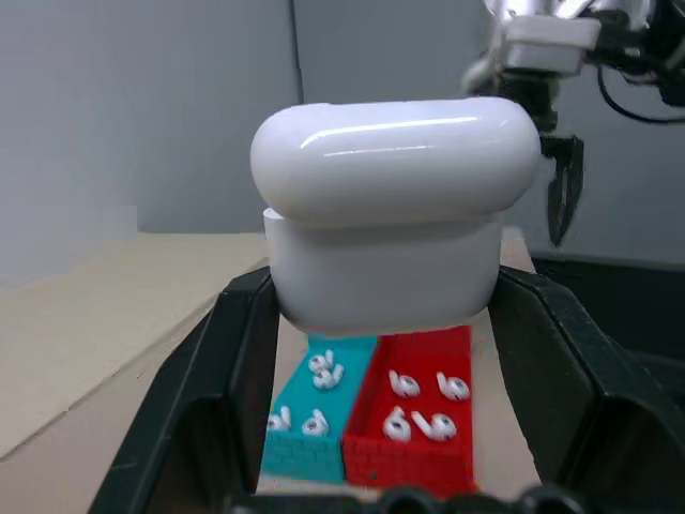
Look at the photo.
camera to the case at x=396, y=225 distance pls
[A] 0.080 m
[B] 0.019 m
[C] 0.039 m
[A]
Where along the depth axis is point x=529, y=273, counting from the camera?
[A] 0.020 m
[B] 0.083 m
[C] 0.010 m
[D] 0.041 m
[B]
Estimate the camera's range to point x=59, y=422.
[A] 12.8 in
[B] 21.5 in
[A]
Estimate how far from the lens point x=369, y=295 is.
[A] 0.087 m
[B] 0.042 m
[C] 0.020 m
[A]
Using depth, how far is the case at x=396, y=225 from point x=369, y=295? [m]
0.016 m
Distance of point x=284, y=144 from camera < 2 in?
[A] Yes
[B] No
[B]
